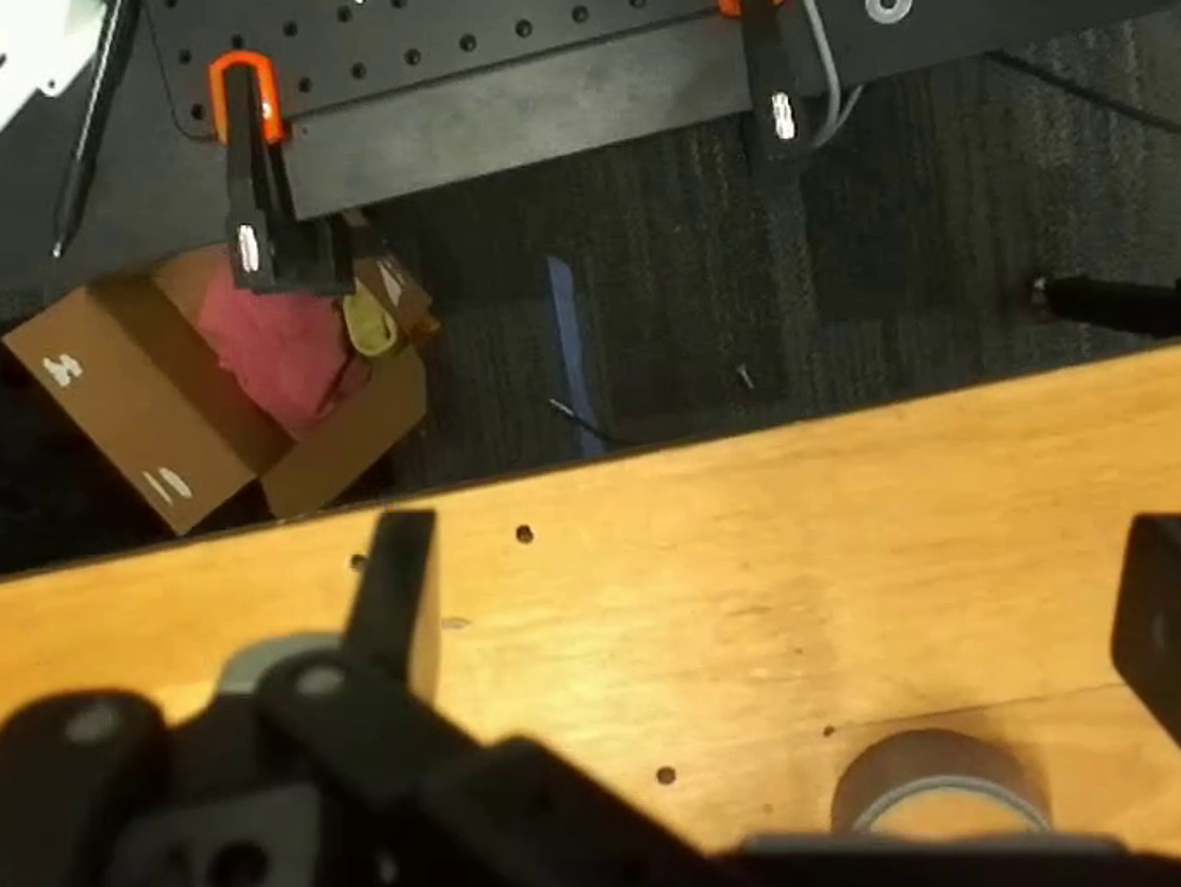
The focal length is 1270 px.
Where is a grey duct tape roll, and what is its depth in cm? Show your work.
Position in the image: (927, 761)
Endpoints: (838, 781), (1032, 779)
Size in the image = √((1032 − 838)² + (781 − 779)²) = 194 px
Physical size ≈ 8.1 cm
Distance from the camera = focal length × physical size ÷ size in the image = 1270 × 8.1 ÷ 194 = 53.0 cm
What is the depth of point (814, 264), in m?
1.492
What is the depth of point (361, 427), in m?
1.418
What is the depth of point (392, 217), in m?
1.541
